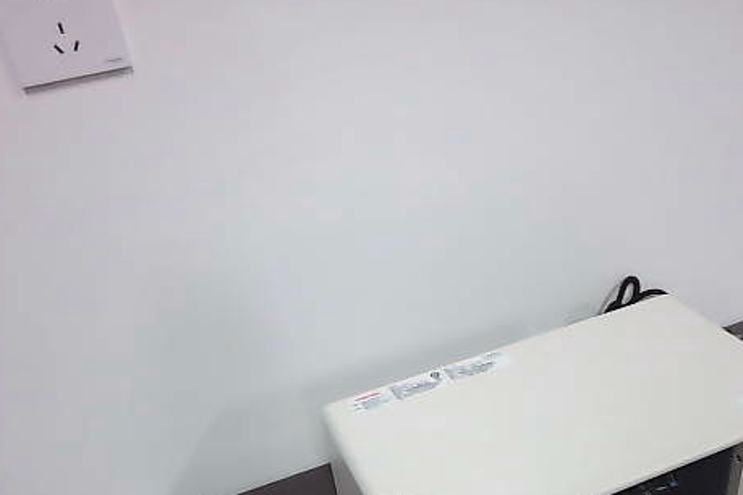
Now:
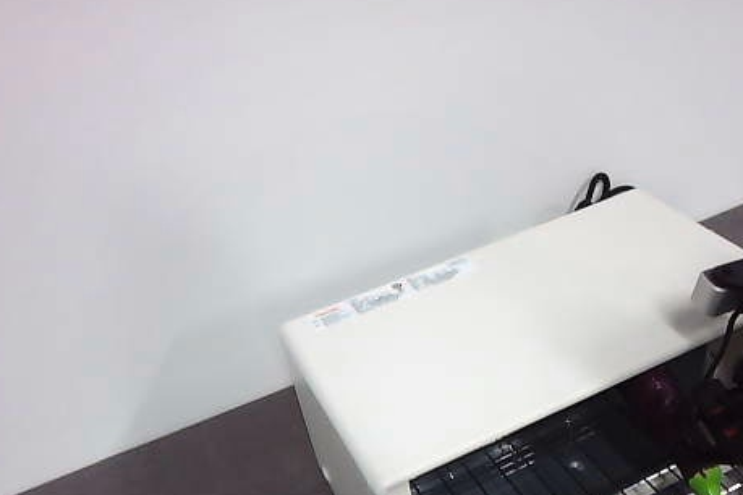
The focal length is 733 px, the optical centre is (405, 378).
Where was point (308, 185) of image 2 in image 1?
[355, 277]
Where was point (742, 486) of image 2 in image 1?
out of view
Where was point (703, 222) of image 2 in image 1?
[728, 328]
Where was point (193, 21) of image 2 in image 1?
[263, 130]
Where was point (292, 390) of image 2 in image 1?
[328, 468]
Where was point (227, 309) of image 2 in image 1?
[270, 389]
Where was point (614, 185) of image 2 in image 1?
[644, 288]
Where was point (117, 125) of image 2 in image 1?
[186, 217]
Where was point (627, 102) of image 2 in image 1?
[657, 214]
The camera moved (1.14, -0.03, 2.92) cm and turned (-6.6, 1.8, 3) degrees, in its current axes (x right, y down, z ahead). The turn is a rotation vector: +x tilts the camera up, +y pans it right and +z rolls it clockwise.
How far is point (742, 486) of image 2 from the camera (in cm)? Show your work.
In image 1: out of view, so can't triangulate
Depth by eye ≈ 59.6 cm
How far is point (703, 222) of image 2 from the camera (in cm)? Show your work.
In image 1: (728, 328)
Lens distortion: small
With the camera's turn undone = (728, 328) rotated by (6.6, -1.8, -3) degrees = (700, 227)
Disparity in y = 227 - 222 = 5 px, too small to triangulate
Depth by eye ≈ 101.2 cm
